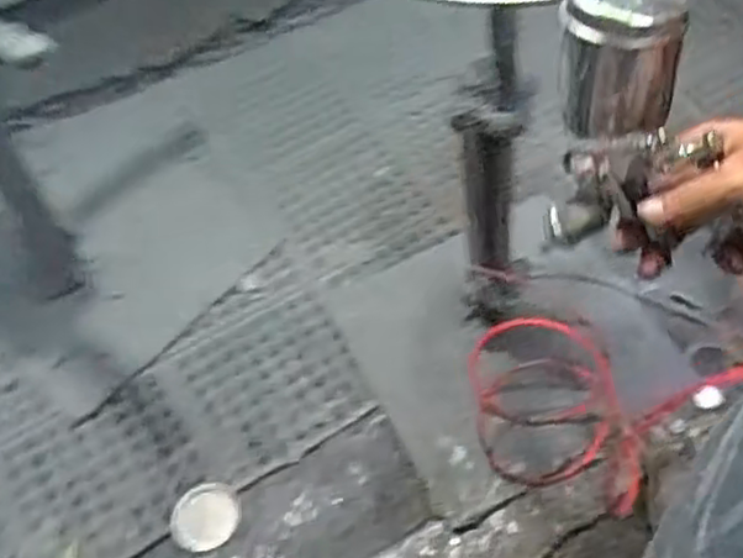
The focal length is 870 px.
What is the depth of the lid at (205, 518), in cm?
140.6
